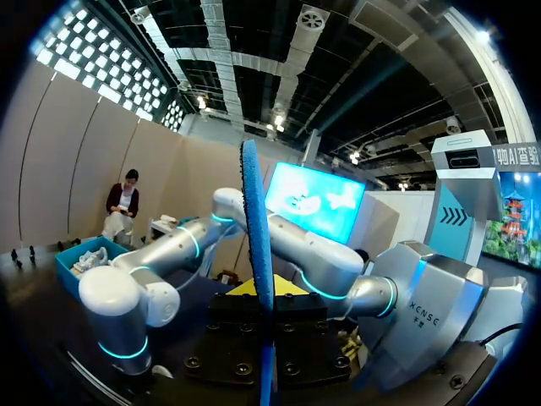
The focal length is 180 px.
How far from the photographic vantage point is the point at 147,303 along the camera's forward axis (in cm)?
20.9

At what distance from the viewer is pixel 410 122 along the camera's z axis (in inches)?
135.87

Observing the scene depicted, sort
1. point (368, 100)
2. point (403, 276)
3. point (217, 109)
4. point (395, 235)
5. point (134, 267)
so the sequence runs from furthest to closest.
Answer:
1. point (217, 109)
2. point (368, 100)
3. point (395, 235)
4. point (403, 276)
5. point (134, 267)

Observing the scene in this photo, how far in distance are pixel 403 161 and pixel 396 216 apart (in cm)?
414.1

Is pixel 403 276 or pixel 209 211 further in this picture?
pixel 209 211

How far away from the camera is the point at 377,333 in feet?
1.186

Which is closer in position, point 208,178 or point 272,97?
point 208,178

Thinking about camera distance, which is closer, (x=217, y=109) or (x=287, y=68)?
(x=287, y=68)

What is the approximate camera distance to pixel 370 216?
224.5 centimetres

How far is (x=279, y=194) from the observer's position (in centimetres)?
205.7

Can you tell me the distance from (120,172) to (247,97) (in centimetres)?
524.6

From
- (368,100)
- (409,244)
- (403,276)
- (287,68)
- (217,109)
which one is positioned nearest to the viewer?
(403,276)

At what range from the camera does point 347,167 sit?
7.095 metres

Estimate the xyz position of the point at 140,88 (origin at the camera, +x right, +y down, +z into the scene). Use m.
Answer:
(-3.993, -3.700, 3.533)

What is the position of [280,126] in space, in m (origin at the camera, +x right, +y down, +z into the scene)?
(0.453, -3.252, 6.686)

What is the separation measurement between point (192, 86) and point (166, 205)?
5.225m

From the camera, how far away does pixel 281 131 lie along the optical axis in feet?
22.873

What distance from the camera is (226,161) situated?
240.5 cm

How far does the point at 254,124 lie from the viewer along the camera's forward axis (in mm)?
6836

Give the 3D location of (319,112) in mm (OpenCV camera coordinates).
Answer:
(1712, -3167, 5243)

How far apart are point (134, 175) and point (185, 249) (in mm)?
2021

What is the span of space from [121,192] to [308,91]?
5271 millimetres

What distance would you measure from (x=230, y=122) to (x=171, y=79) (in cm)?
335.1
